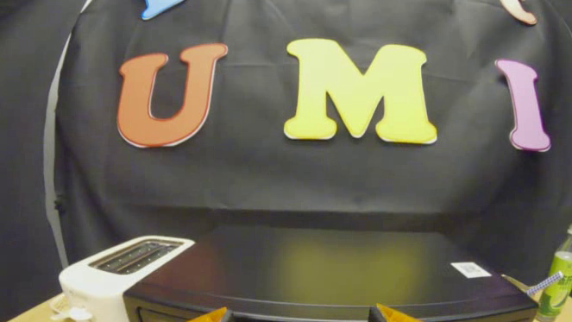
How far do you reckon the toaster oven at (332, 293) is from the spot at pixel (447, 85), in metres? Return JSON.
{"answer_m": 0.659}
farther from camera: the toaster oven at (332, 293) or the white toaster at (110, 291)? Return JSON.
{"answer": "white toaster"}
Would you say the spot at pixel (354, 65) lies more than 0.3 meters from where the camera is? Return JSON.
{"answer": true}
